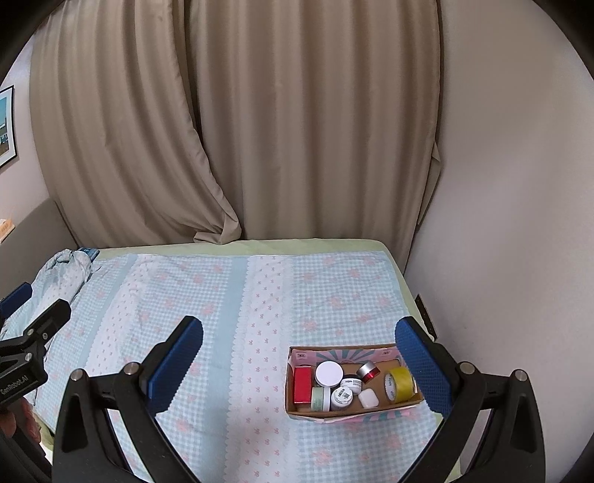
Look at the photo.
[request] In the actual world, the spot at pixel (206, 218) is how far from the spot at pixel (135, 245) in cm? Tell me briefly.
[reply] 52 cm
[request] Depth ordering question: the spot at pixel (455, 256) in front of the spot at pixel (237, 168) relative to the camera? True or false?
[reply] True
[request] Report the depth value at the spot at pixel (123, 327). Report lengths in cm. Tell me briefly.
[reply] 63 cm.
[request] How far away from the viewer does the spot at pixel (206, 218) sit in cm? Tell me briefly.
[reply] 94 cm from the camera.
[request] The spot at pixel (250, 110) — depth in cm? Tell me briefly.
[reply] I'd say 70 cm.
